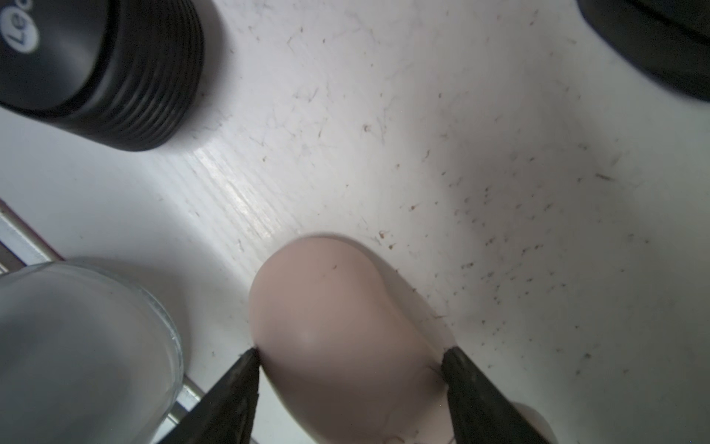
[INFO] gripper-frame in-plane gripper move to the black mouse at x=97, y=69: 7.0 centimeters to the left, then 9.2 centimeters up.
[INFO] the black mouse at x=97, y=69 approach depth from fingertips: 1.3 centimeters.
